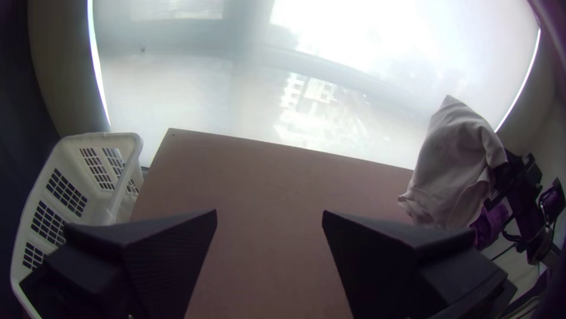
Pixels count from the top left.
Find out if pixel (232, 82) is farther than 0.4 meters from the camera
Yes.
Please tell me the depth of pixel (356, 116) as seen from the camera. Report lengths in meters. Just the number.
0.674
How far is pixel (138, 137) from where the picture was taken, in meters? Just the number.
0.422
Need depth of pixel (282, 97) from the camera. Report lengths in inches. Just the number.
24.7
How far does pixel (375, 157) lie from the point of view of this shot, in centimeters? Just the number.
80.8
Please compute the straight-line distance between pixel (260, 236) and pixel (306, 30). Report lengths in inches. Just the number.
21.0
